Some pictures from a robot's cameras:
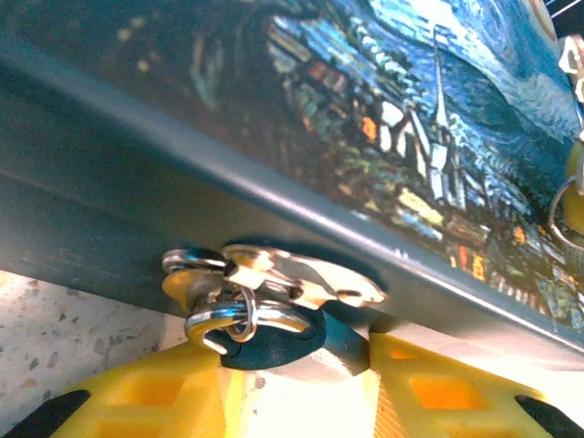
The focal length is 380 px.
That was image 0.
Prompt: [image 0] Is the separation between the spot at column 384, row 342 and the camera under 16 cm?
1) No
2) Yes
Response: 2) Yes

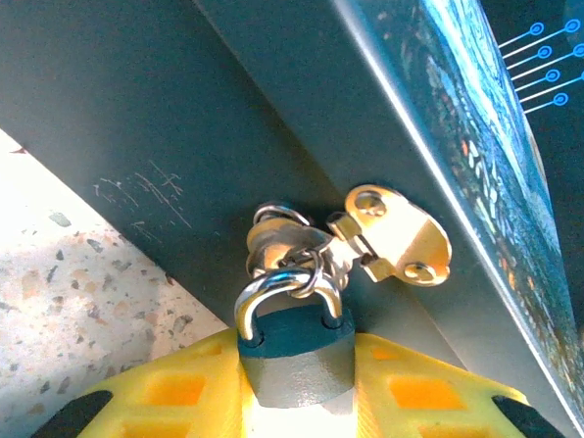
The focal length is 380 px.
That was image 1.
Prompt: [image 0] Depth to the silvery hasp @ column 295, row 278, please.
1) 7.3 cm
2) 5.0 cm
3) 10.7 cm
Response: 2) 5.0 cm

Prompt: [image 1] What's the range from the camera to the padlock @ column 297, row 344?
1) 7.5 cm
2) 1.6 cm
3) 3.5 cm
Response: 1) 7.5 cm

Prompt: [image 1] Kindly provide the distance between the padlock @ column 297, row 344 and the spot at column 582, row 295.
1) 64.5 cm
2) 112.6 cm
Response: 1) 64.5 cm

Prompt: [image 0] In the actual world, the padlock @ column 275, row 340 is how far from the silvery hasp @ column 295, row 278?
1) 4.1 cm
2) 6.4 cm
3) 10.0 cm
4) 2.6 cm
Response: 4) 2.6 cm

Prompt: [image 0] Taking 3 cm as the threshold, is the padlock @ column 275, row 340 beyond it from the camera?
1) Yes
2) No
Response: 1) Yes

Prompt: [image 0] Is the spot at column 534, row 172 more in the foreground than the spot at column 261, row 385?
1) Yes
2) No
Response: 1) Yes

